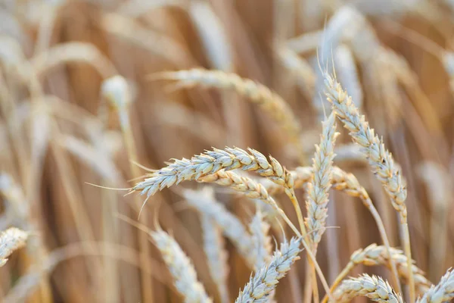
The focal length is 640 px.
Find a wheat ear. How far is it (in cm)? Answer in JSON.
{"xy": [374, 159], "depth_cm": 34.8}
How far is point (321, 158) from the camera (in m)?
0.349
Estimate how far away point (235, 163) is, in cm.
32.6
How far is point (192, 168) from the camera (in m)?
0.323
